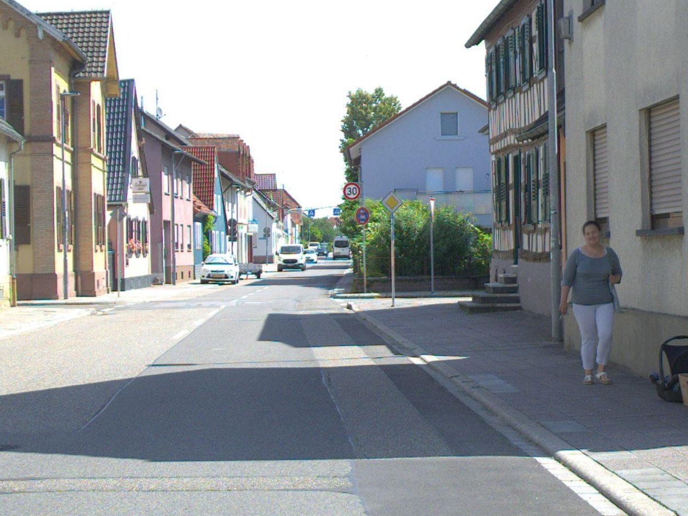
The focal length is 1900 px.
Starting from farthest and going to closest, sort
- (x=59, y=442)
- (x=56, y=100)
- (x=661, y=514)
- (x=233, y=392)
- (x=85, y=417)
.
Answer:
1. (x=56, y=100)
2. (x=233, y=392)
3. (x=85, y=417)
4. (x=59, y=442)
5. (x=661, y=514)

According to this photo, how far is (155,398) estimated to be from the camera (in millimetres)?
18831

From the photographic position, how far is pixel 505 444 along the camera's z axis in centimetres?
1437

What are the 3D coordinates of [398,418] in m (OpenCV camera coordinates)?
(0.48, 1.39, 16.55)

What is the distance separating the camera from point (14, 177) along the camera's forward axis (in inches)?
1878

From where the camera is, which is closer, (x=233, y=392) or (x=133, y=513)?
(x=133, y=513)

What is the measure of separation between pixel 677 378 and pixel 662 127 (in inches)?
109

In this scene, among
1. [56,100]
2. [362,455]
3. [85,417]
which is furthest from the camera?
[56,100]

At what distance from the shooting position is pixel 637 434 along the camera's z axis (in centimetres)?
1445

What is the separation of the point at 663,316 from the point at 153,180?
196ft

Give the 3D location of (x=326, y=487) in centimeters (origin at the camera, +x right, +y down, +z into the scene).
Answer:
(-11, 142, 1182)

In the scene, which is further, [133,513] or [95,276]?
[95,276]

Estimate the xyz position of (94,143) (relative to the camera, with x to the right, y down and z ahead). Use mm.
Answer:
(-8632, -3932, 65802)

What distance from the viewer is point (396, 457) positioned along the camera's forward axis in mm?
13483

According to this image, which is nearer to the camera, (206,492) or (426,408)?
(206,492)

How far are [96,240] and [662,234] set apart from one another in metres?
47.6

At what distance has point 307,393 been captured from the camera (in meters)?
19.5

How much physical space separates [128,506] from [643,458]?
3.74 metres

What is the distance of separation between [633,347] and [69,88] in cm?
4068

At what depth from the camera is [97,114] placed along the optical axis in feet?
216

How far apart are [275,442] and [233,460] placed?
1.22m

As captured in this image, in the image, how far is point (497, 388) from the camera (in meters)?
19.3

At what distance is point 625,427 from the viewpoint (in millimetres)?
14965
